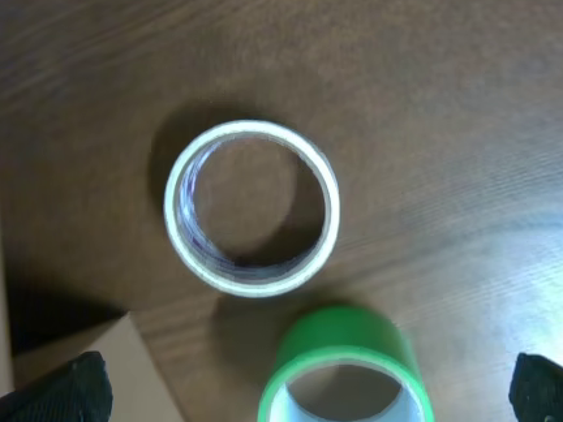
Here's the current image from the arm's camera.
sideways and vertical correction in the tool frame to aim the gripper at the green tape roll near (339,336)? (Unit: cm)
right: 1.2 cm, then down: 7.3 cm
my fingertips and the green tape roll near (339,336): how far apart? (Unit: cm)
around 12.3 cm
